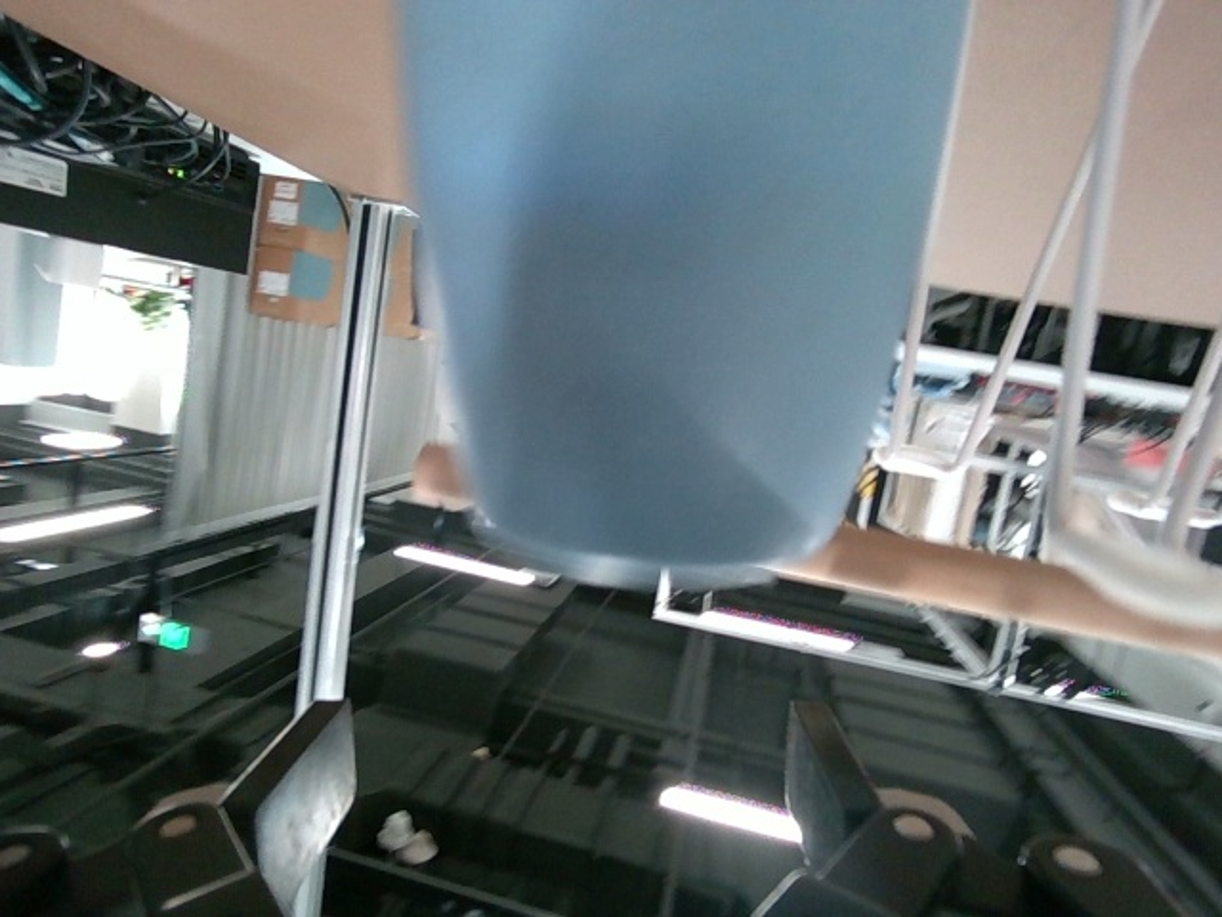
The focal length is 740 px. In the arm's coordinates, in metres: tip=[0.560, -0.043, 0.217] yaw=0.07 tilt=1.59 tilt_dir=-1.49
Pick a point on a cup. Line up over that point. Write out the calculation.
Cup: at (676, 287)
Spot straight below the gripper: above the picture
Gap right in the picture ≈ 0.002 m
Gap up in the picture ≈ 0.048 m (measured parallel to the ground, though from here the point appears below the landing spot)
Picture right, in the arm's axes = (cos(yaw), sin(yaw)) = (cos(0.07), sin(0.07)) = (0.998, 0.070)
Picture up, in the arm's axes = (-sin(yaw), cos(yaw)) = (-0.070, 0.998)
Move = gap right × picture right + gap up × picture up = 0.002 × (0.998, 0.070) + 0.048 × (-0.070, 0.998) = (-0.001, 0.048) m
Goal = tip + move = (0.560, -0.043) + (-0.001, 0.048) = (0.559, 0.005) m
Length of the move = √((-0.001)² + 0.048²) = 0.048 m
Lined up before the move (within 0.02 m)? 0.048 ≥ 0.02, so no
